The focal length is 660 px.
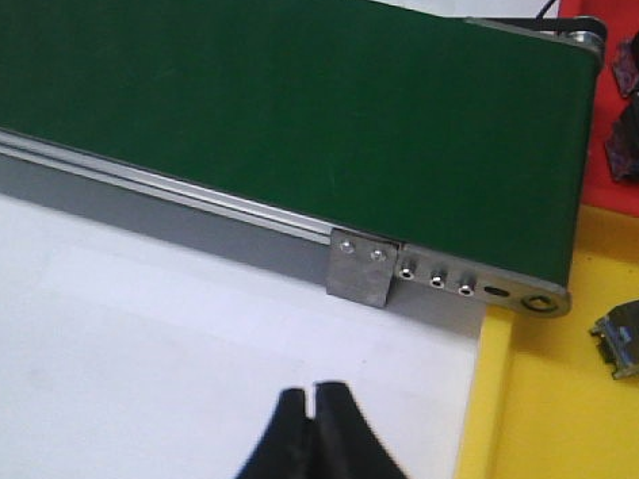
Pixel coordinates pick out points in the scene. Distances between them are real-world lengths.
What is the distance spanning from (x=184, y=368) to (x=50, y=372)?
0.227 ft

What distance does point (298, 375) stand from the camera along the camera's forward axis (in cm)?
35.1

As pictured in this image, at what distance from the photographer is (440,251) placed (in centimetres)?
30.9

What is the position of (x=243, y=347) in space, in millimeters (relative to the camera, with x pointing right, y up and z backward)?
(-41, -58, -357)

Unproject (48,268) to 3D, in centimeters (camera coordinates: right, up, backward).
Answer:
(-15.3, -1.6, -37.5)

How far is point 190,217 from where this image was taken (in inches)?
15.53

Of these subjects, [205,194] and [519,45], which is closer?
[205,194]

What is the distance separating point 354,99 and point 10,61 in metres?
0.183

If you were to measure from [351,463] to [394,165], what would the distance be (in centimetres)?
25.8

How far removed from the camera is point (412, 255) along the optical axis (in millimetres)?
311

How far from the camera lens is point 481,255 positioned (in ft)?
1.014

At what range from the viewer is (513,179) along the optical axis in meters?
0.331

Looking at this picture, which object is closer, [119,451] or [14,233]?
[119,451]

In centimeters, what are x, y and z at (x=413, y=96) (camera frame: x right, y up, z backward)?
(5.0, 7.5, -35.5)

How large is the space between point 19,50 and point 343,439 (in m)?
0.340

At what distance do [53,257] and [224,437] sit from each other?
0.144 meters

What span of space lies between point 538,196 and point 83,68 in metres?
0.243

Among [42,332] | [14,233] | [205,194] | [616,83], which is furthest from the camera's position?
[616,83]

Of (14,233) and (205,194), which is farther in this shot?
(14,233)

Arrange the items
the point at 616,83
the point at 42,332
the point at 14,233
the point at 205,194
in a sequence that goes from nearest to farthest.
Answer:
the point at 205,194 → the point at 42,332 → the point at 14,233 → the point at 616,83

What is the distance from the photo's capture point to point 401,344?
361 mm

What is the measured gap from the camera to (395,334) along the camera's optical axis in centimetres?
36.4

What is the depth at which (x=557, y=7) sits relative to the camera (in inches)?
18.92
